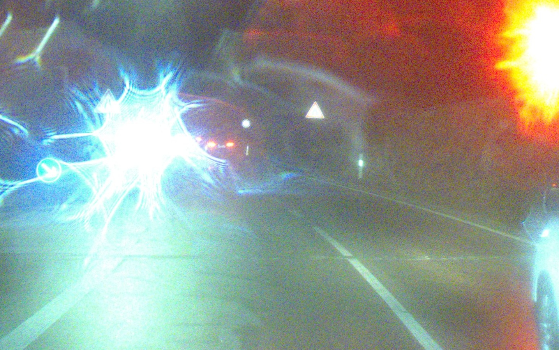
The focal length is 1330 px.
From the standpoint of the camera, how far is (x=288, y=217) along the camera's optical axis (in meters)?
59.8

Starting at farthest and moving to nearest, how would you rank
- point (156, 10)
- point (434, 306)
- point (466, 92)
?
point (466, 92), point (156, 10), point (434, 306)

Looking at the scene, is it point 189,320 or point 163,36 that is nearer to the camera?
point 189,320

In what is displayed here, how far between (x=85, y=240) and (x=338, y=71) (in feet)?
92.0

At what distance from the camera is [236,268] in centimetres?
1614

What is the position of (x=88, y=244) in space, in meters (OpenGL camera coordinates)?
(-4.75, -1.71, -33.33)

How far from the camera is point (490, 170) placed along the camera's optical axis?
31.5m

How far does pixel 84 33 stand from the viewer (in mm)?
40878

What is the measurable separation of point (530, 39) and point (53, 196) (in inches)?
662

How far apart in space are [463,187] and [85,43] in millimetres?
13628

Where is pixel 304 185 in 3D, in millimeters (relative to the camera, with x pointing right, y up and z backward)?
(1143, -484, -59817)

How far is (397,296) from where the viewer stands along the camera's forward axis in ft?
43.9

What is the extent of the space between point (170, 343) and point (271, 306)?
2282mm

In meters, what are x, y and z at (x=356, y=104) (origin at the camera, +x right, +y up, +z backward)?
(3.43, 3.12, -59.66)

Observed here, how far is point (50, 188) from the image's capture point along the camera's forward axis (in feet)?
109

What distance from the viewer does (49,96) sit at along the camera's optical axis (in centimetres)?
3318

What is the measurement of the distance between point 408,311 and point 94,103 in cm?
2975

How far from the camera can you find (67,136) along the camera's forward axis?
33299 millimetres

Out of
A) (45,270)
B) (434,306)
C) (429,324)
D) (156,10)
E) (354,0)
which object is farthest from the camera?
(354,0)

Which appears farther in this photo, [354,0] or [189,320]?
[354,0]

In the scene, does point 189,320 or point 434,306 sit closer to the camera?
point 189,320

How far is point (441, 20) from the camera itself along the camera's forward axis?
5146cm

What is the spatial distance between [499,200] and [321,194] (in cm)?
3077
